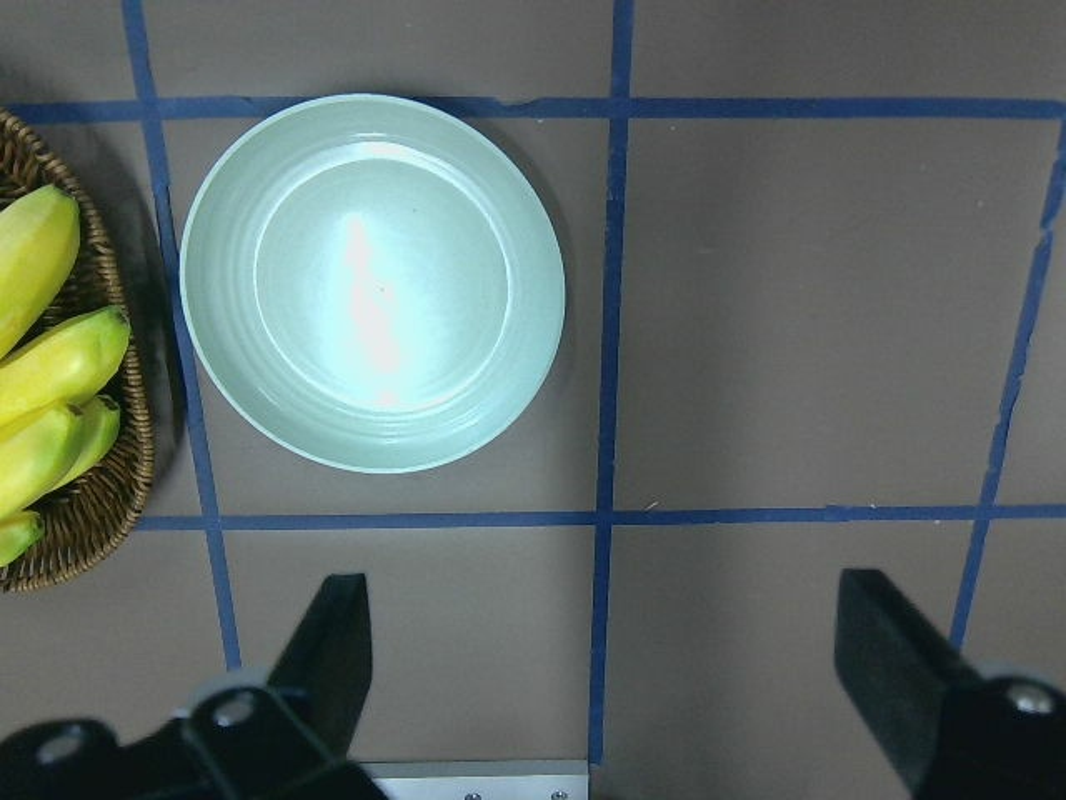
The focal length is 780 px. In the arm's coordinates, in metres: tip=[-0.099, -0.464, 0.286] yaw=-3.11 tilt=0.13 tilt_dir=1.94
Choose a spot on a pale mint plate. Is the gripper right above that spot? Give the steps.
Pale mint plate: pixel (372, 280)
Going straight down, the gripper lands at: (556, 306)
Offset right in the image ≈ -0.098 m
Offset up in the image ≈ 0.014 m
Image right, in the arm's axes = (cos(yaw), sin(yaw)) = (cos(-3.11), sin(-3.11)) = (-1.000, -0.032)
Image up, in the arm's axes = (-sin(yaw), cos(yaw)) = (0.032, -1.000)
Move = offset right × image right + offset up × image up = -0.098 × (-1.000, -0.032) + 0.014 × (0.032, -1.000) = (0.098, -0.011) m
Target = tip + move = (-0.099, -0.464) + (0.098, -0.011) = (-0.001, -0.475) m
Distance to move = √(0.098² + (-0.011)²) = 0.099 m
Lined up (within 0.02 m)? 0.099 ≥ 0.02, so no
